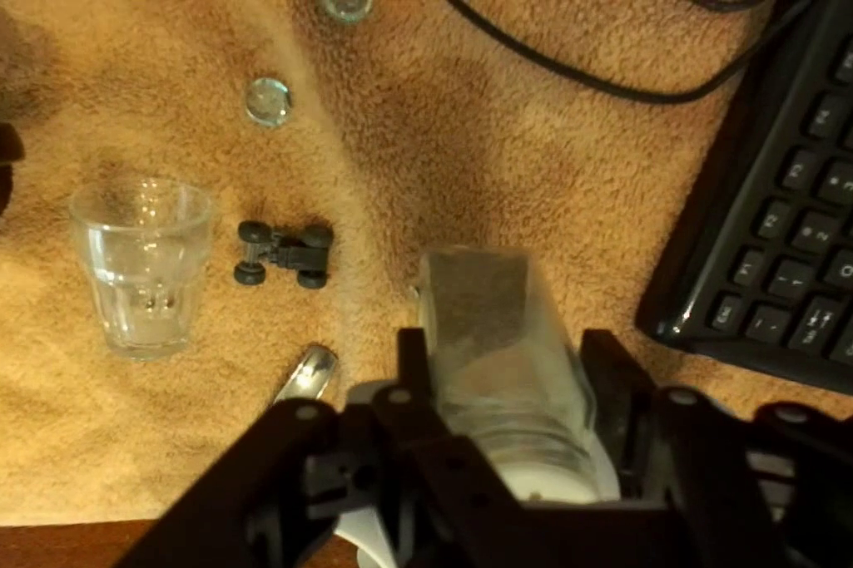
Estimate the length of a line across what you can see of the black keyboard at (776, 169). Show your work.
Actual size ≈ 12.5 cm
Edges: (776, 44), (776, 375)
Size in the image = 375 − 44 = 331 px
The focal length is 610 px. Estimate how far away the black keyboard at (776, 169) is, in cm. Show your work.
Distance = focal length × actual size ÷ size in the image = 610 × 12.5 ÷ 331 = 23.0 cm
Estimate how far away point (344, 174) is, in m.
0.25
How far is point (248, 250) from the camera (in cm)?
24.5
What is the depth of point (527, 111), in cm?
23.8
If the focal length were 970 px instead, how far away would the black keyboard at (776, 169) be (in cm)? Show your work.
Distance = focal length × actual size ÷ size in the image = 970 × 12.5 ÷ 331 = 36.6 cm
